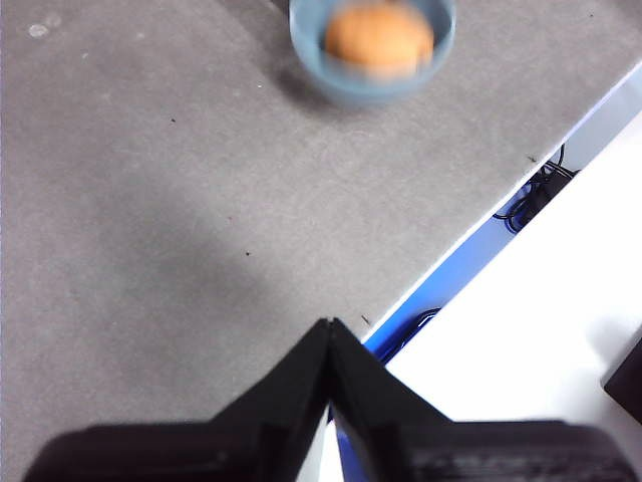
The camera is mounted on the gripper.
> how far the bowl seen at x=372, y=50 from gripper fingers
311 mm
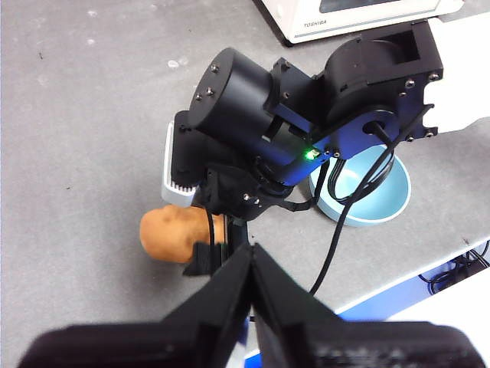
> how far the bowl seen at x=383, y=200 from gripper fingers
341 mm
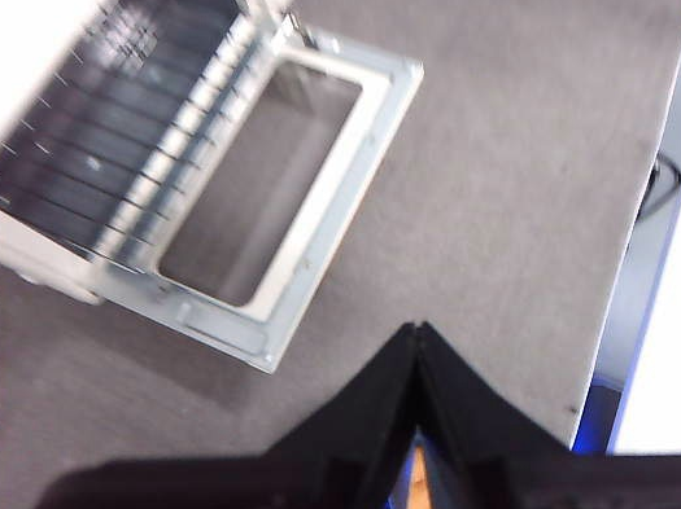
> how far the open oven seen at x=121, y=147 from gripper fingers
408 mm
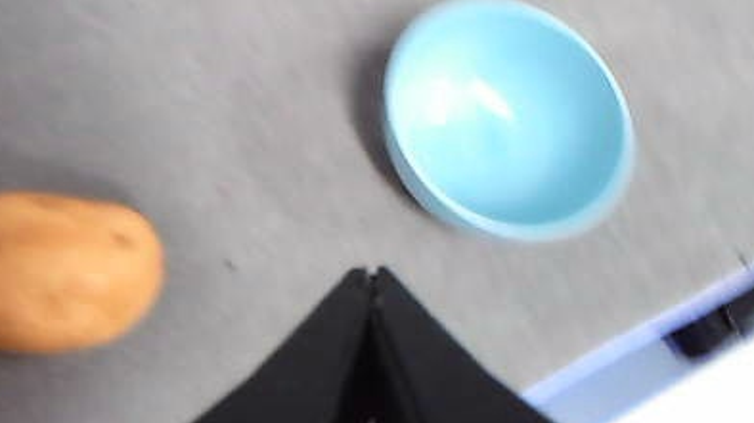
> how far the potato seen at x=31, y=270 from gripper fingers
225 mm
